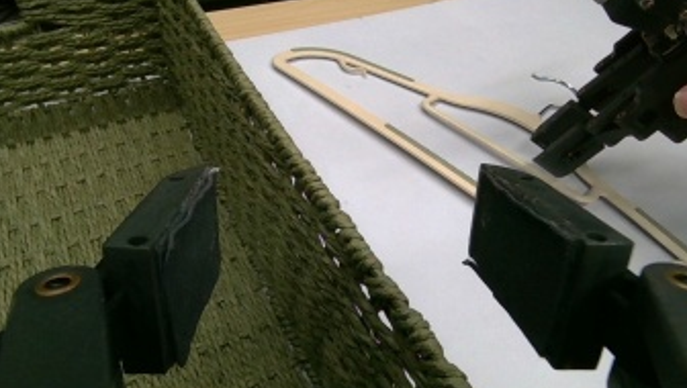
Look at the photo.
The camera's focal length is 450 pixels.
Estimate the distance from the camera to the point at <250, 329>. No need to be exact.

Roughly 23cm.

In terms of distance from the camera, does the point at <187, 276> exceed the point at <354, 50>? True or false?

False.

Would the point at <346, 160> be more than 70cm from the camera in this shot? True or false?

False.

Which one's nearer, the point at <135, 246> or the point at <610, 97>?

The point at <135, 246>.

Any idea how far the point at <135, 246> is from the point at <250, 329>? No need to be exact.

Roughly 18cm.

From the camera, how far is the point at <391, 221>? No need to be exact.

Roughly 31cm.

